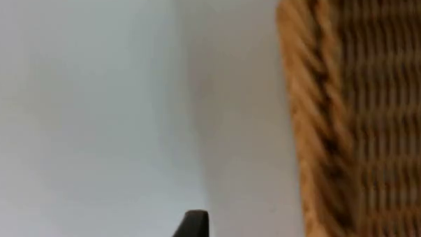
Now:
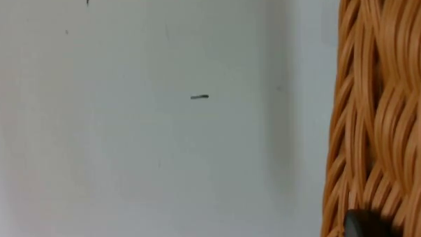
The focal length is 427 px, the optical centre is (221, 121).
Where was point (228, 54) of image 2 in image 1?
out of view
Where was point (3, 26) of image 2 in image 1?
out of view
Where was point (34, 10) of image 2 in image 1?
out of view
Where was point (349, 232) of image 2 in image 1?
on the gripper
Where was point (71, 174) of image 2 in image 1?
out of view
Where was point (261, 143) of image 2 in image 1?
out of view
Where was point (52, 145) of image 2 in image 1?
out of view
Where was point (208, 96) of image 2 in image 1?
out of view
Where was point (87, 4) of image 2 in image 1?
out of view
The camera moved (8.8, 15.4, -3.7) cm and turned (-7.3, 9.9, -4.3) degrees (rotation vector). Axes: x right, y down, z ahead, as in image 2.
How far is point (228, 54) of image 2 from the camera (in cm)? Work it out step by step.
Match in image 1: out of view, so can't triangulate
Estimated depth ≈ 31.8 cm
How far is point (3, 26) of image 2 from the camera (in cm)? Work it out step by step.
Match in image 1: out of view, so can't triangulate
Estimated depth ≈ 25.6 cm
